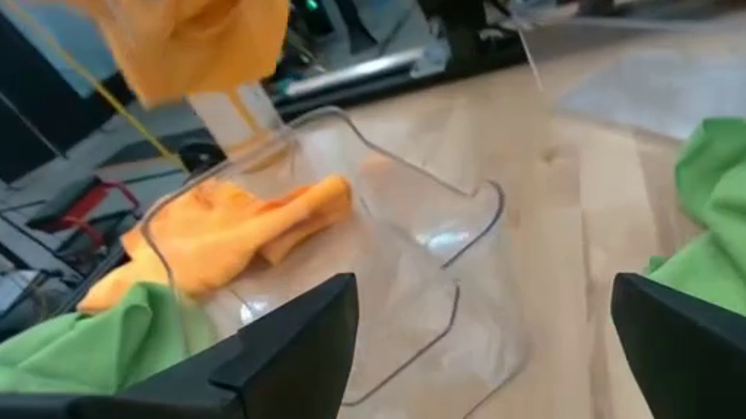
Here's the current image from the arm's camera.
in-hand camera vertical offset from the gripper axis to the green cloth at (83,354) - 15.4 centimeters down
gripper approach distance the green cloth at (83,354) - 19.1 centimeters
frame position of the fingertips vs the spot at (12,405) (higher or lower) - higher
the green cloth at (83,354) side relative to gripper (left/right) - left
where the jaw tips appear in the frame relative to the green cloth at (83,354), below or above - above
